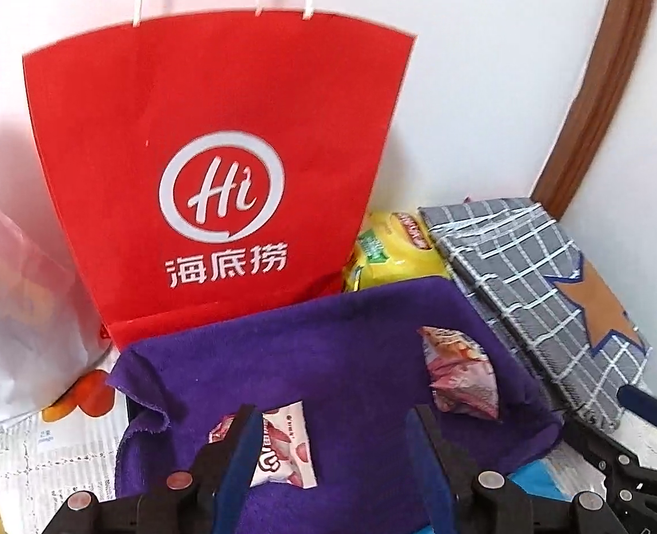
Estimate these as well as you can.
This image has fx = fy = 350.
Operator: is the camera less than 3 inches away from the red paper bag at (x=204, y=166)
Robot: No
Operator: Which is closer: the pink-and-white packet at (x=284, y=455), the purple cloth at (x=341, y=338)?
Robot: The pink-and-white packet
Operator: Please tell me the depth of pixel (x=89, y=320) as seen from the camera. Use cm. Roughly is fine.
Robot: 27 centimeters
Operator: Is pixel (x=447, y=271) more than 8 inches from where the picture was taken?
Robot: Yes
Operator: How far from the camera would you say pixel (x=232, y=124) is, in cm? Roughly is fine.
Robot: 19 centimeters
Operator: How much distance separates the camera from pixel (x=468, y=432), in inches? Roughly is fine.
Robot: 10 inches
